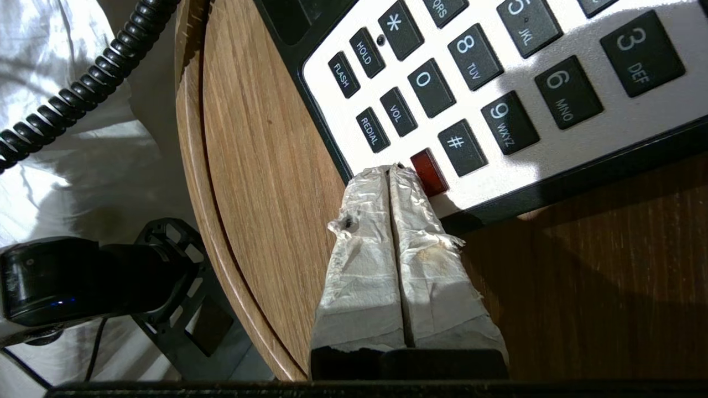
Q: A scan reads the image's pixels row by row starting from the bottom. Which does it reach first, the keys at pixel (470,71) or the red button at pixel (428,169)?
A: The red button.
Q: Does the right half of the photo contain more or less of the keys at pixel (470,71) than the left half?
A: More.
